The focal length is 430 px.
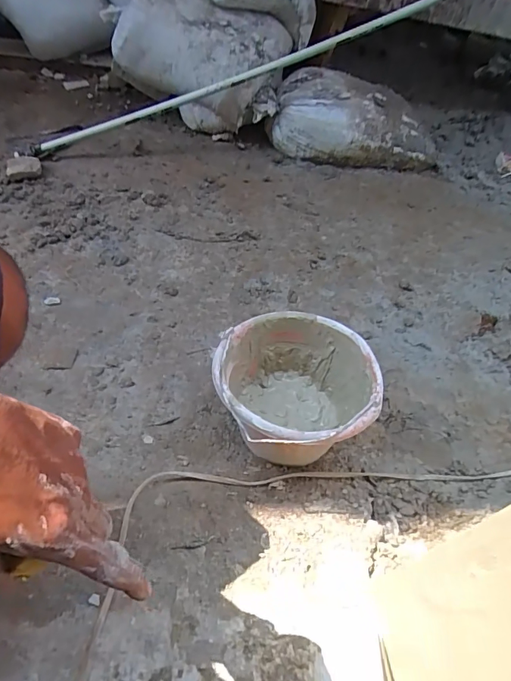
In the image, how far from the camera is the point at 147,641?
0.471 m

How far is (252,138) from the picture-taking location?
128.9cm

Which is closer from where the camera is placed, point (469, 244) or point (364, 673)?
point (364, 673)

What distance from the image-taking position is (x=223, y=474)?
2.161ft

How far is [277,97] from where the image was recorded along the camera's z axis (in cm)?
120.9

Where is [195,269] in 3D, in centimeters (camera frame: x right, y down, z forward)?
(-13.6, -16.1, 96.0)

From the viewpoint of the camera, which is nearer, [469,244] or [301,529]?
[301,529]

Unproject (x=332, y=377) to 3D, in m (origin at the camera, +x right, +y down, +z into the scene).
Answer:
(0.132, 0.064, 0.726)

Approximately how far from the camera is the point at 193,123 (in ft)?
4.357

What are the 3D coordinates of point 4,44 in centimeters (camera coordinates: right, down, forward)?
(-88.6, -104.4, 150.1)

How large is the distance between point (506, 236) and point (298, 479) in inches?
35.61

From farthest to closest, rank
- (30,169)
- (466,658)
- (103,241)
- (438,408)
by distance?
(30,169), (103,241), (438,408), (466,658)

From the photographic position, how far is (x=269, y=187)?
1.193 meters

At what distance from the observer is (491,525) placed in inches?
11.90

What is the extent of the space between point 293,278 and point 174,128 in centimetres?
73.1

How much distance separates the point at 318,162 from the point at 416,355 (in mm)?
678

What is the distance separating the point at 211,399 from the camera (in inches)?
30.07

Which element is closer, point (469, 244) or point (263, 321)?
point (263, 321)

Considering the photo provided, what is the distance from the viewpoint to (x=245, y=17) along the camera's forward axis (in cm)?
115.4

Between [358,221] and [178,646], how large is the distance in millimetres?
965

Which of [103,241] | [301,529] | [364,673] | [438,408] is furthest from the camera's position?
[103,241]

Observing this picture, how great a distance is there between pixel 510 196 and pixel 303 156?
0.616m

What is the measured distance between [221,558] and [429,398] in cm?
48.9
